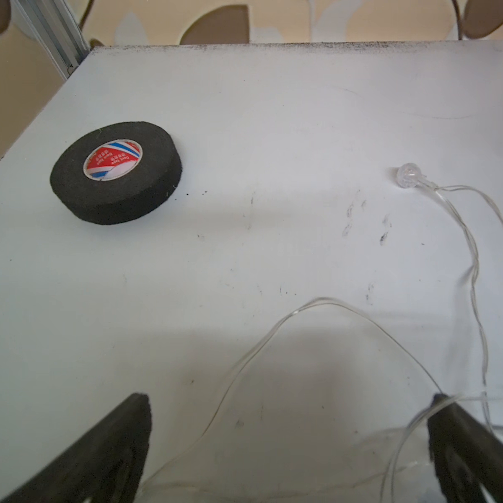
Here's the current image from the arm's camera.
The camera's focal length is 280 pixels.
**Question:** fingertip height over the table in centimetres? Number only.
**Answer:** 4.7

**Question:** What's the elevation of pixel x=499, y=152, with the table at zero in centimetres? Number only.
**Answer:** 0.0

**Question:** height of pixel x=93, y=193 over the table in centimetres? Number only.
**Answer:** 1.8

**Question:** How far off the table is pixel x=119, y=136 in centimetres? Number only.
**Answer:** 1.9

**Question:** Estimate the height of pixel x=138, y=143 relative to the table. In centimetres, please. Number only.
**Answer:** 1.9

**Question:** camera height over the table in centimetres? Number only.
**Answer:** 15.4

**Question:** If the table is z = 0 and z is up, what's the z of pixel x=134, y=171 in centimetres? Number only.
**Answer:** 1.8

